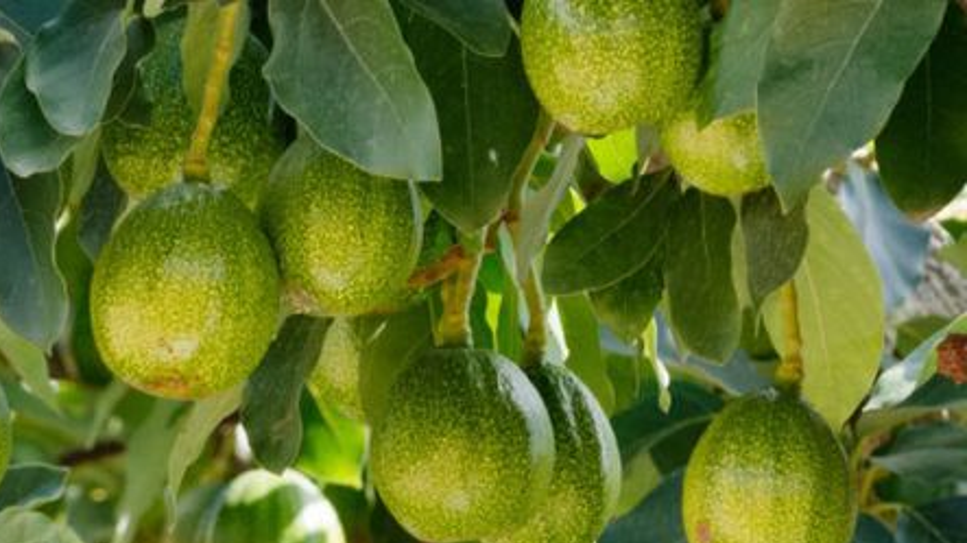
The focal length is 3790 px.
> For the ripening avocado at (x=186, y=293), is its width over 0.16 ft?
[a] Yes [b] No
[a] Yes
